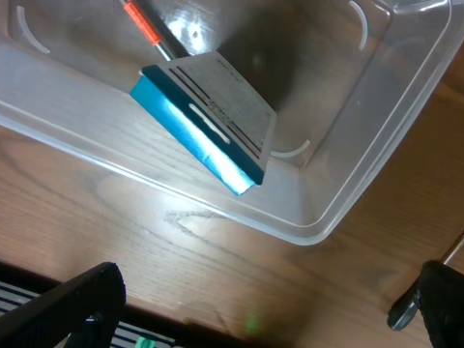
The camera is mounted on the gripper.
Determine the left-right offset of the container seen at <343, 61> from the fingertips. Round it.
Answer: Right: 7 cm.
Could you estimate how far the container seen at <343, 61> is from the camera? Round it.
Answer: 27 cm.
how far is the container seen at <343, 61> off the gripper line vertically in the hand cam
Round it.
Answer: Up: 5 cm.
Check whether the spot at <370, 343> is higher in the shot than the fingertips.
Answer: No.
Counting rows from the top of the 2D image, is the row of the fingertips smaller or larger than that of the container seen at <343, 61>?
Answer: Larger.
